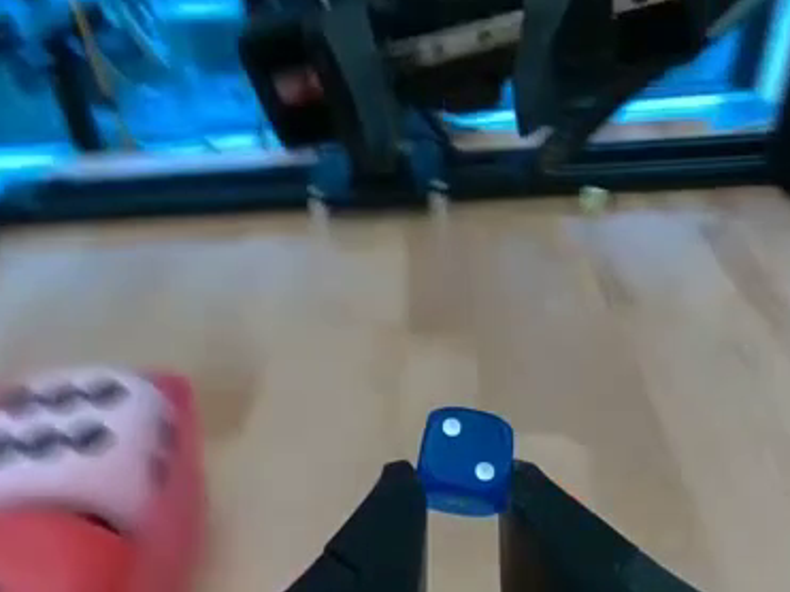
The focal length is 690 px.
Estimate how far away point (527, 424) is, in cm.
38.2
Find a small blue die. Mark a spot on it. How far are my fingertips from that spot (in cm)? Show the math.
Where the fingertips would meet: pixel (444, 496), depth ≈ 11.0 cm
Small blue die: pixel (465, 458), depth ≈ 10.1 cm
Ahead = object depth − fingertip depth = 10.1 − 11.0 = -0.9 cm
Right of the fingertips ≈ 0.2 cm
Down from the fingertips ≈ -0.7 cm
Distance = √(ahead² + right² + down²) = √((-0.9)² + 0.2² + (-0.7)²) = 1.2 cm
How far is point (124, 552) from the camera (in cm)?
22.9
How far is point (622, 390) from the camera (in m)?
0.400
